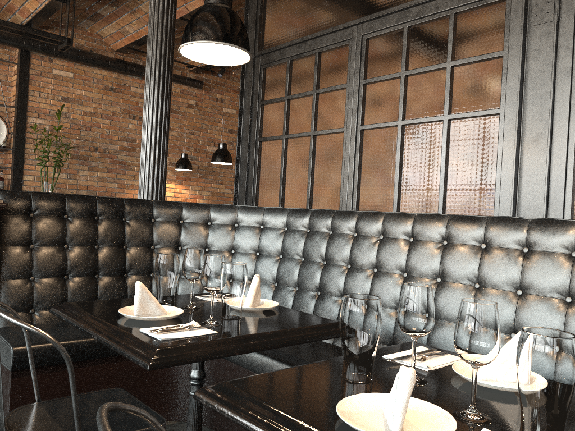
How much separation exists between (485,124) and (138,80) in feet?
20.9

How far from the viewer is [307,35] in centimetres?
367

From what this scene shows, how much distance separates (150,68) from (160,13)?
0.41m

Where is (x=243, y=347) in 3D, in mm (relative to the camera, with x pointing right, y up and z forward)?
(-137, -417, 1572)

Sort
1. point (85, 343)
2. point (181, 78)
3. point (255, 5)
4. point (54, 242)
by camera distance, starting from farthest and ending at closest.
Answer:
point (181, 78), point (255, 5), point (54, 242), point (85, 343)

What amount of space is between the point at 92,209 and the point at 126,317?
1370mm

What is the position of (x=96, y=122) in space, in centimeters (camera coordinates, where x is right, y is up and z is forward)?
(-284, 138, 739)

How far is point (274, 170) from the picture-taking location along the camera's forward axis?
3.93 m

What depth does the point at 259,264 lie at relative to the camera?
123 inches

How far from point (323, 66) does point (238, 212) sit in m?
1.25

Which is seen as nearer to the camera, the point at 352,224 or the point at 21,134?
the point at 352,224

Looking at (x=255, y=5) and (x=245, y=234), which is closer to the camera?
(x=245, y=234)

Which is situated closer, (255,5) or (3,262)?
(3,262)

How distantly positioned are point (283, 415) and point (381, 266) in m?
1.58

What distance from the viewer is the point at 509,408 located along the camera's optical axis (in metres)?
1.11

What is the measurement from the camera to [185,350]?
4.79 ft

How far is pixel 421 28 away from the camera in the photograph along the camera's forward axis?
117 inches

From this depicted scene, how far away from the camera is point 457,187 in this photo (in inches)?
109

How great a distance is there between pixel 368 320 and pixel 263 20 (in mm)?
3499

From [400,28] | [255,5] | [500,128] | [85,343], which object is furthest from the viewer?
[255,5]

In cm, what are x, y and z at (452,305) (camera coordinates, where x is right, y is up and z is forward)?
(72, -39, 217)

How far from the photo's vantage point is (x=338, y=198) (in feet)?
11.2

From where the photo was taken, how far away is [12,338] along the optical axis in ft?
7.58
